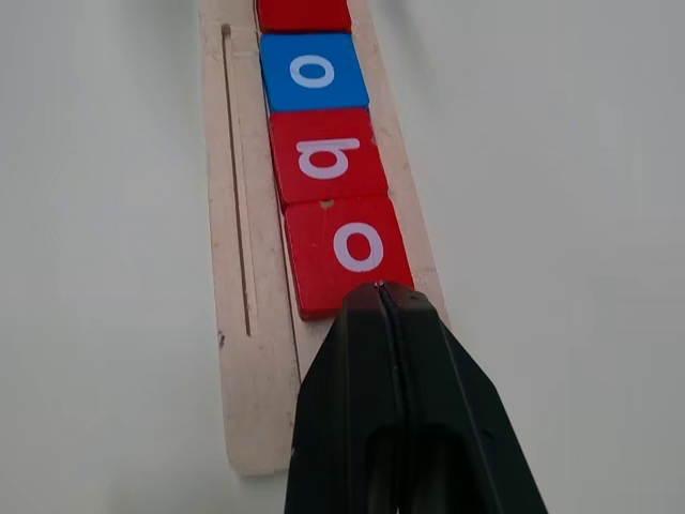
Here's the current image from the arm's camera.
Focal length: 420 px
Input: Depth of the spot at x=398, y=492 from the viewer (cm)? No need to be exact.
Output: 6 centimeters
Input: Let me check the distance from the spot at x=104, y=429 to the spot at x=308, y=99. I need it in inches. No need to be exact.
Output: 4 inches
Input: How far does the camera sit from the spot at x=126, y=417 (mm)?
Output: 102 millimeters
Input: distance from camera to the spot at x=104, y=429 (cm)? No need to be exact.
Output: 10 centimeters
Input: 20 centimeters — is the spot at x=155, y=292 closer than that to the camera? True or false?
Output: true
